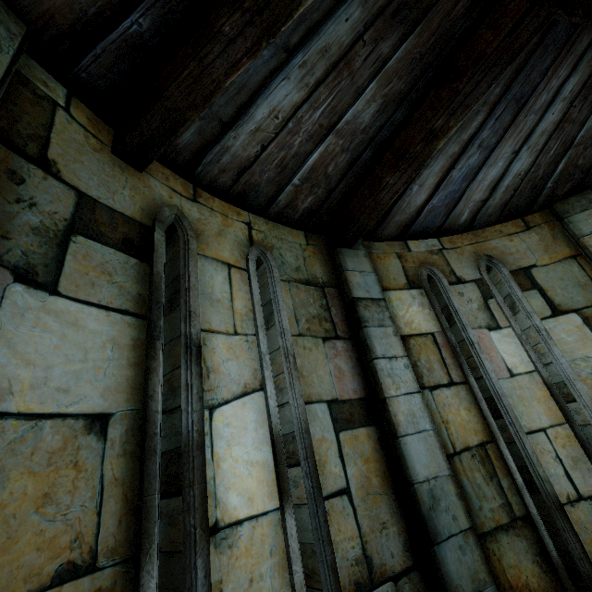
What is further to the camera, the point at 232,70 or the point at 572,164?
the point at 572,164

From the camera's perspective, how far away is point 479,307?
392 centimetres

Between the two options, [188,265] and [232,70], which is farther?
[188,265]

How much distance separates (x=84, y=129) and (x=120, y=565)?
8.25ft

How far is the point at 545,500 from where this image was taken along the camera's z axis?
288 centimetres

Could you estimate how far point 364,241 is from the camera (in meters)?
4.19

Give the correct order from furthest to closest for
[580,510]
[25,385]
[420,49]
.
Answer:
[580,510]
[420,49]
[25,385]

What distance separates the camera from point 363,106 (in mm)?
2518

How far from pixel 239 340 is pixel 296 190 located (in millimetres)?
1747

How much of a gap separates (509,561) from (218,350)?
3117mm

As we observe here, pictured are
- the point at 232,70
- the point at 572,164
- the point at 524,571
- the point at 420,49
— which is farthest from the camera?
the point at 572,164

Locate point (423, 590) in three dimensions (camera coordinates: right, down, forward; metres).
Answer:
(0.96, 2.21, 2.22)

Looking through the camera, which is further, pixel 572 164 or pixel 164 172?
pixel 572 164

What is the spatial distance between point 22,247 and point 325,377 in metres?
2.30

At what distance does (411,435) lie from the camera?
8.99ft

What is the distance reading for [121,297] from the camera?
69.7 inches

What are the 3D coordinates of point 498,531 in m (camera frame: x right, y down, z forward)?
(1.83, 2.13, 2.68)

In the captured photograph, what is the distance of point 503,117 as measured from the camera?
288 cm

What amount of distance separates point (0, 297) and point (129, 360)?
625mm

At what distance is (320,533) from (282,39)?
11.0ft

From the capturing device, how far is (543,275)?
13.2ft

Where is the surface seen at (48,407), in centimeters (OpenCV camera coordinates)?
(-106, 48, 126)

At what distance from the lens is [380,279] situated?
12.8 feet
